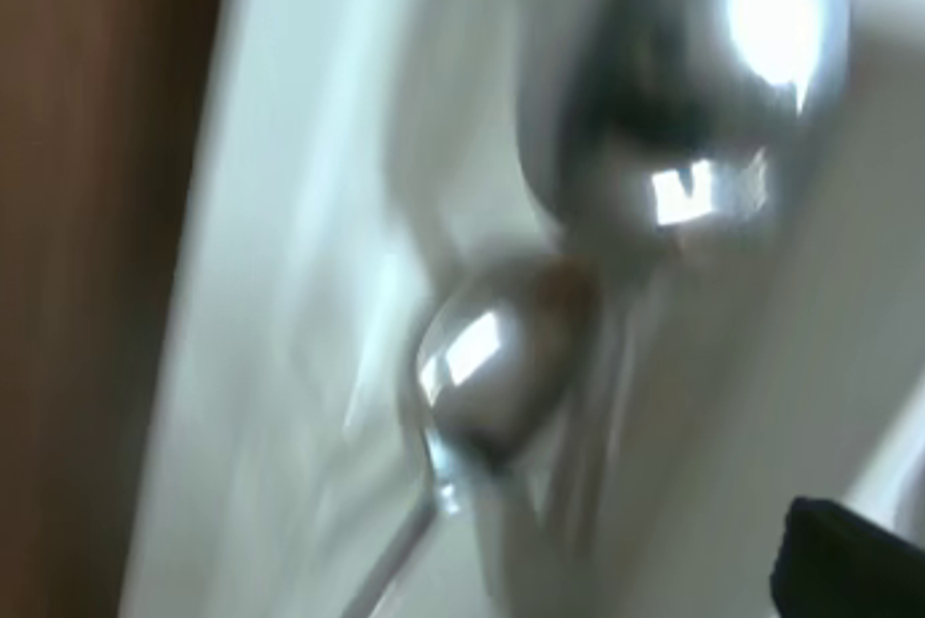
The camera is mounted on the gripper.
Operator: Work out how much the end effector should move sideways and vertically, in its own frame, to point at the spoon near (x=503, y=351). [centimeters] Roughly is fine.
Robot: It's 3 centimeters right and 4 centimeters down in the gripper's frame.
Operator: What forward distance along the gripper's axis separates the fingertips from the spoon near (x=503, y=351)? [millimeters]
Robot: Approximately 94 millimeters.
